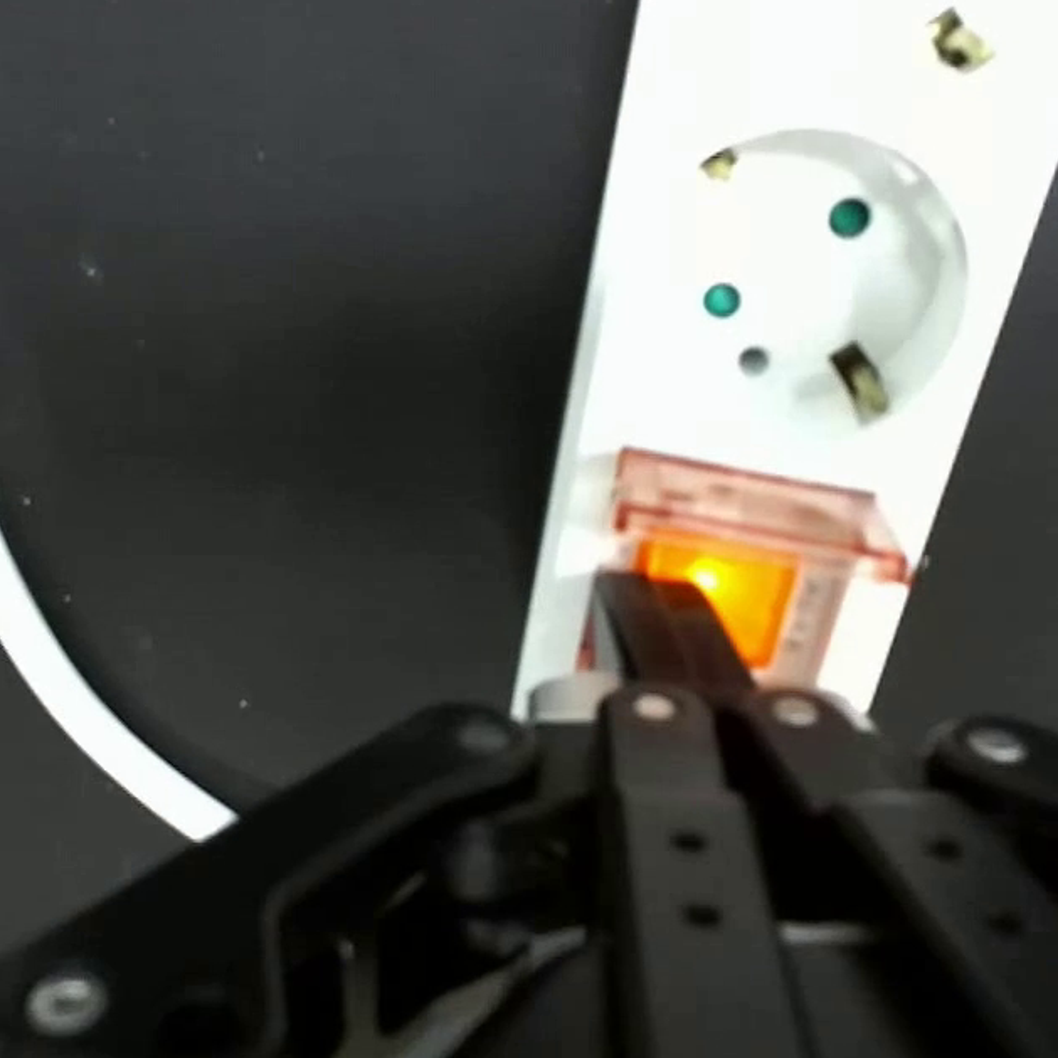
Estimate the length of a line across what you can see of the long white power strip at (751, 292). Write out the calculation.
Physical size: about 5.6 cm
Endpoints: (594, 264), (996, 336)
Apparent size = sqrt((996 - 594)^2 + (336 - 264)^2) = 408 px
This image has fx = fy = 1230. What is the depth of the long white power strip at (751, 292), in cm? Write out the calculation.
Depth = focal length * physical size / apparent size = 1230 * 5.6 / 408 = 16.9 cm
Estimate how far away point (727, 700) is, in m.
0.13
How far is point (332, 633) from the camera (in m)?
0.23
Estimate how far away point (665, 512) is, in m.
0.18
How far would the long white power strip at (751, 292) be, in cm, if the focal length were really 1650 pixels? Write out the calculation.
Depth = focal length * physical size / apparent size = 1650 * 5.6 / 408 = 22.6 cm
